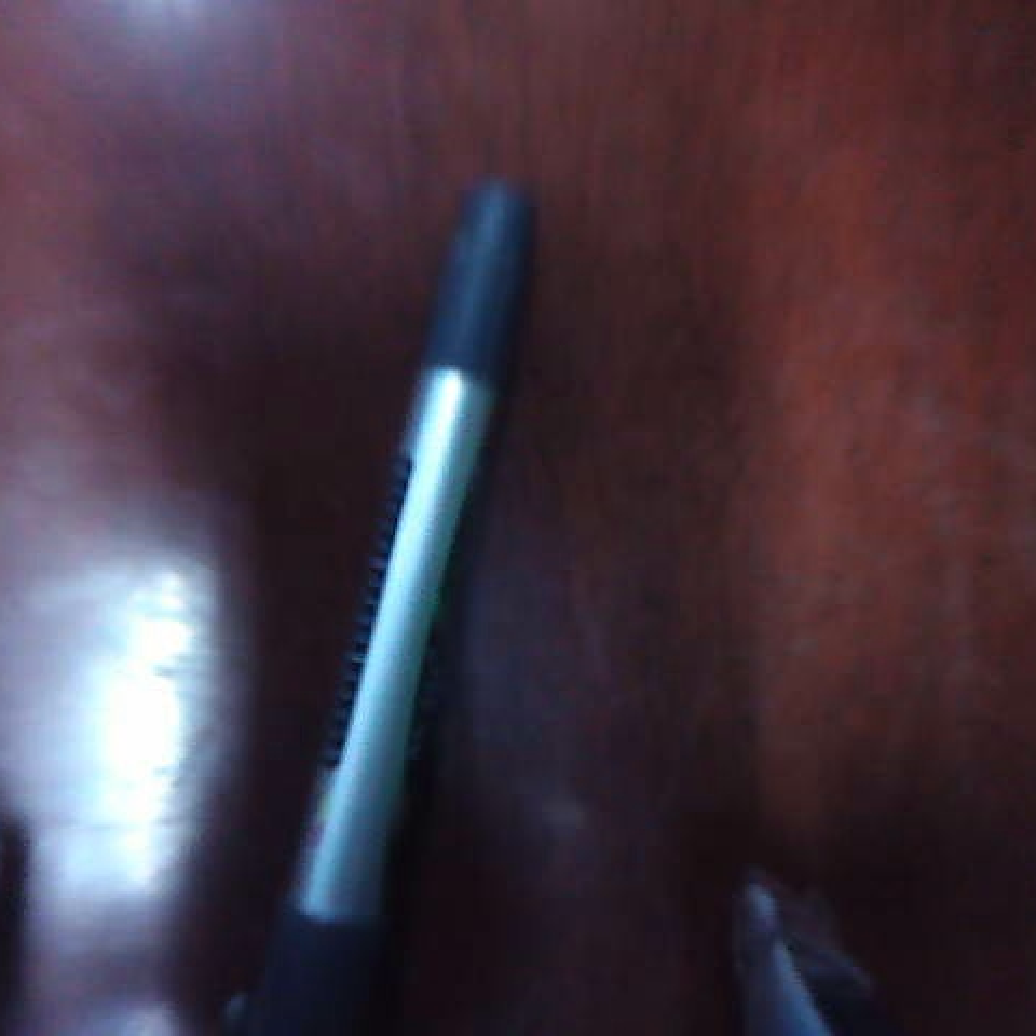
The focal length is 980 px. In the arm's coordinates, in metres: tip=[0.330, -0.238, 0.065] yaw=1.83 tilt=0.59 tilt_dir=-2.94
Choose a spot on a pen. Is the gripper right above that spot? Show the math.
Pen: pixel (406, 626)
Going straight down, the gripper lands at: (361, 908)
Error right in the image ~ 0.003 m
Error up in the image ~ 0.027 m
Image right, in the arm's axes = (cos(yaw), sin(yaw)) = (cos(1.83), sin(1.83)) = (-0.256, 0.967)
Image up, in the arm's axes = (-sin(yaw), cos(yaw)) = (-0.967, -0.256)
Move = error right * image right + error up * image up = 0.003 * (-0.256, 0.967) + 0.027 * (-0.967, -0.256) = (-0.027, -0.004) m
New position = tip + move = (0.330, -0.238) + (-0.027, -0.004) = (0.303, -0.242) m
Length of the move = sqrt((-0.027)**2 + (-0.004)**2) = 0.027 m
Lined up (within 0.02 m)? 0.027 >= 0.02, so no
